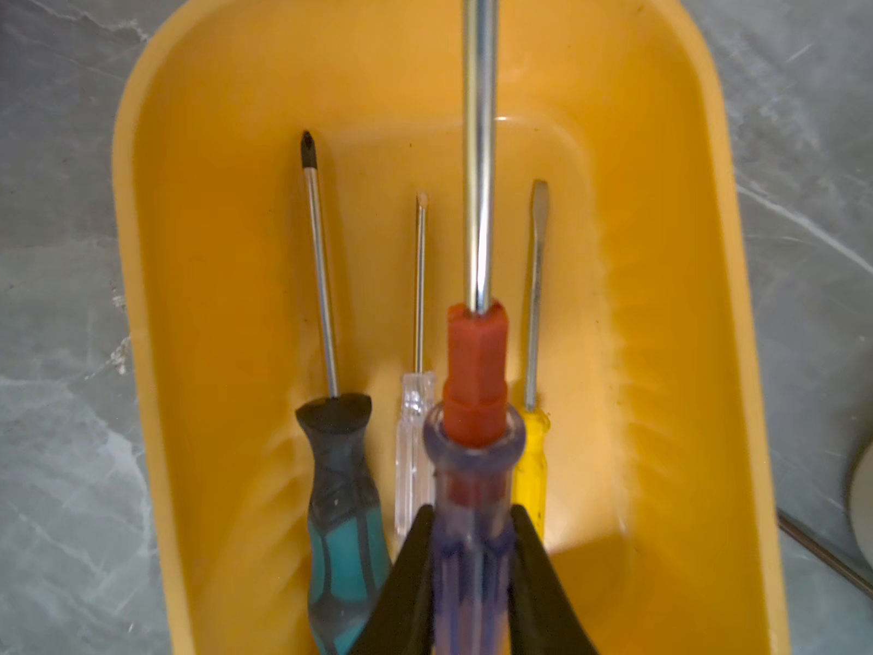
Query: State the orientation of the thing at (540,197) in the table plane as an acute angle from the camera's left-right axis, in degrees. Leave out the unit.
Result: 87
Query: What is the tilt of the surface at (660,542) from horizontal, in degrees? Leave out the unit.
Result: 76
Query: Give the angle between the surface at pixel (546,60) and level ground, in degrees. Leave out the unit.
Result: 85
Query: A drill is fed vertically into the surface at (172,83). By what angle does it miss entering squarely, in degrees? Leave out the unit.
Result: 75
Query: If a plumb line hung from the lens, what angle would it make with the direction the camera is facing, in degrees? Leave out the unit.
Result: 3
